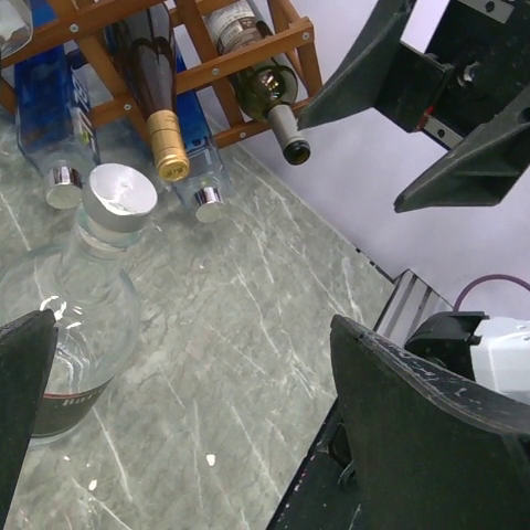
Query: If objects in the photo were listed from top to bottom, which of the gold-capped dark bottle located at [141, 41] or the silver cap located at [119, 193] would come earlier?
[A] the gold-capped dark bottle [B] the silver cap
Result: [A] the gold-capped dark bottle
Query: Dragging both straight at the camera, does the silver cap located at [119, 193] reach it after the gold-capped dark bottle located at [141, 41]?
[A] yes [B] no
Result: [B] no
